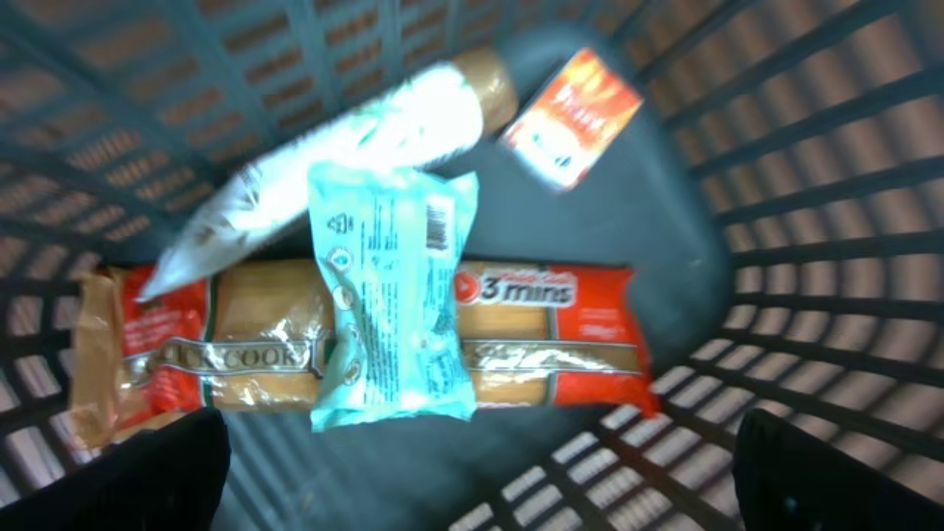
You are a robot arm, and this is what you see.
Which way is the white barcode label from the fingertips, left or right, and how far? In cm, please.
1.5 cm left

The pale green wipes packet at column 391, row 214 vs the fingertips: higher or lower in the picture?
higher

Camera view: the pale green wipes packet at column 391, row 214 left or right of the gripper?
left

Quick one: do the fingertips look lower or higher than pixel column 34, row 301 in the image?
lower

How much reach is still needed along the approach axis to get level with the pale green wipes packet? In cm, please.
13.5 cm

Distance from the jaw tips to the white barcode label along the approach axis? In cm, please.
14.0 cm

